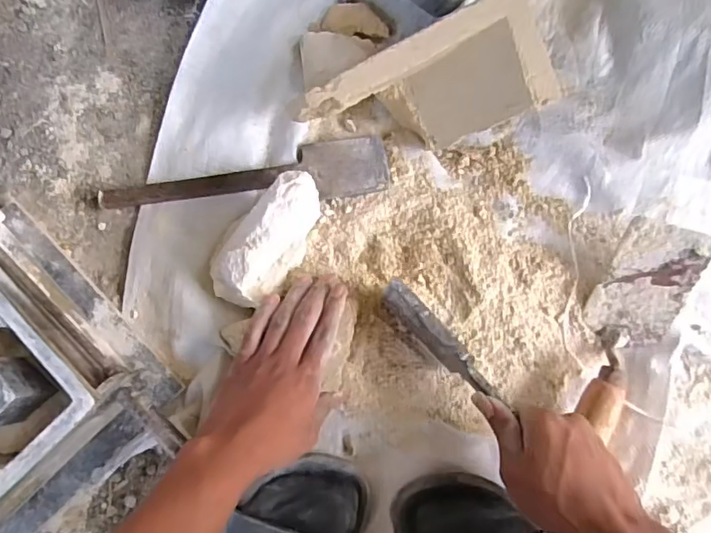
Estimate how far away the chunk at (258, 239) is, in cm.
50.5
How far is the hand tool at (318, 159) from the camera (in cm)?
53.8
